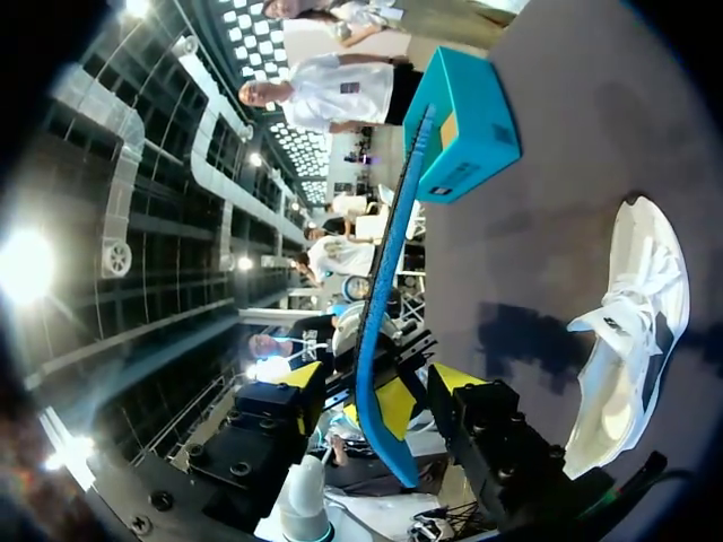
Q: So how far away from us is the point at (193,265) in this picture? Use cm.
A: Around 437.7 cm.
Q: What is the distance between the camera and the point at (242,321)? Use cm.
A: 607.2 cm.
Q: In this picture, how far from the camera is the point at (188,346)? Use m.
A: That's 4.036 m.
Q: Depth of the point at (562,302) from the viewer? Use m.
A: Maybe 0.281 m.
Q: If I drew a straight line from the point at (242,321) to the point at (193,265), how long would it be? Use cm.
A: Close to 232.8 cm.
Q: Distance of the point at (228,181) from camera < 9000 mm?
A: yes
